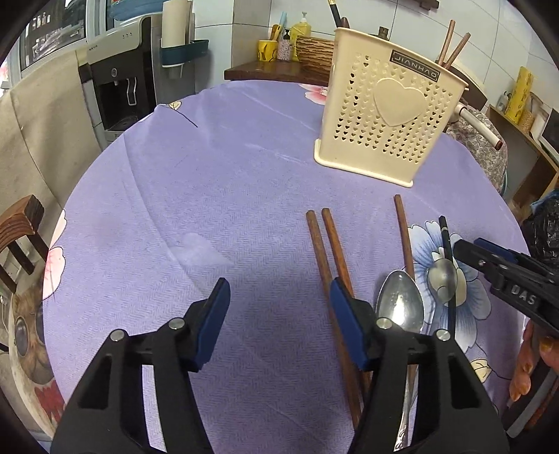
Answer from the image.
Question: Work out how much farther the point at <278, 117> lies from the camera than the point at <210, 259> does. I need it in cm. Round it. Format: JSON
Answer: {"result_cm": 15}

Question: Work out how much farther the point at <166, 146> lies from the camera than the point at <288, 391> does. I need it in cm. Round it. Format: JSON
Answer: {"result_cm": 13}

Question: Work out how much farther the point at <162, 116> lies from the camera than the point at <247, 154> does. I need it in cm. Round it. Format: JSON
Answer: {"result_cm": 6}

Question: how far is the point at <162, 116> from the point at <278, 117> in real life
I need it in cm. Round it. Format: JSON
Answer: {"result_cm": 20}

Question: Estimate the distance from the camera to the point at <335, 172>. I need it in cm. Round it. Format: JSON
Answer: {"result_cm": 23}

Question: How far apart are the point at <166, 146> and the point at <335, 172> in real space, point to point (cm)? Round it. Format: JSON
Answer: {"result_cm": 21}

